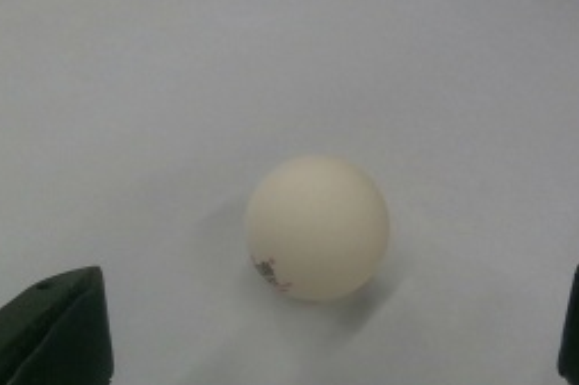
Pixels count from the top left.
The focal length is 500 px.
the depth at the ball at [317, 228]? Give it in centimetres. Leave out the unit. 12.2
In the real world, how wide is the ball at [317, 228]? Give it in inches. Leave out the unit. 1.5
